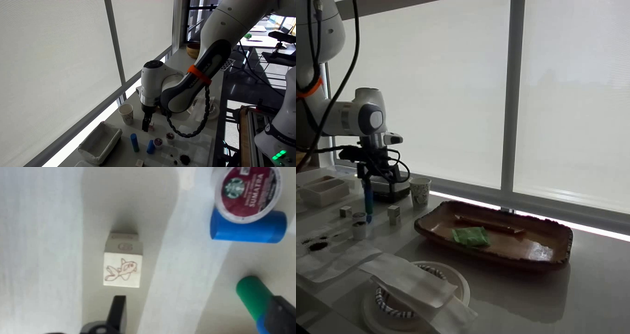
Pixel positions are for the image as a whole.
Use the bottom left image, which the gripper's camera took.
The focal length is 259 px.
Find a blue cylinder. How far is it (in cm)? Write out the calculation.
Location: (247, 227)
Edge pixels: (210, 224), (286, 227)
Size in the image = √((286 − 210)² + (227 − 224)²) = 76 px
True size ≈ 6.4 cm
Distance from the camera = focal length × true size ÷ size in the image = 259 × 6.4 ÷ 76 = 21.8 cm
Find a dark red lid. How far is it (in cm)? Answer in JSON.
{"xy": [249, 188], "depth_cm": 19.1}
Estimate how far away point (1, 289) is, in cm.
27.9
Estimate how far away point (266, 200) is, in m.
0.196
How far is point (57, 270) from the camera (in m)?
0.269
